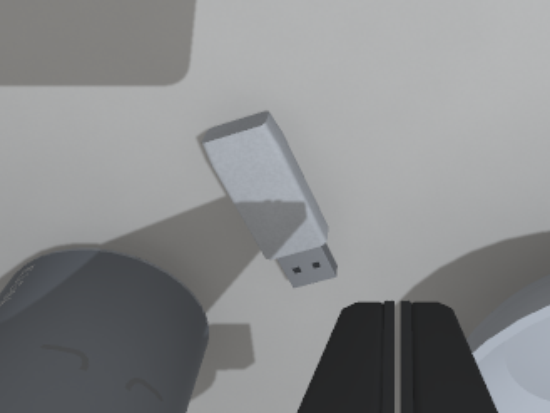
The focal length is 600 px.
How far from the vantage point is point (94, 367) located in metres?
0.137

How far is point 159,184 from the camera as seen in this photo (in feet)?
0.503

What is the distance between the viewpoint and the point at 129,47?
0.133 metres

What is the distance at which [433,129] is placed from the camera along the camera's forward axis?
133 mm

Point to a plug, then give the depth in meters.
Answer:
[271, 196], 0.141 meters

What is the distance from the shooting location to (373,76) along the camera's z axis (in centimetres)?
12.8
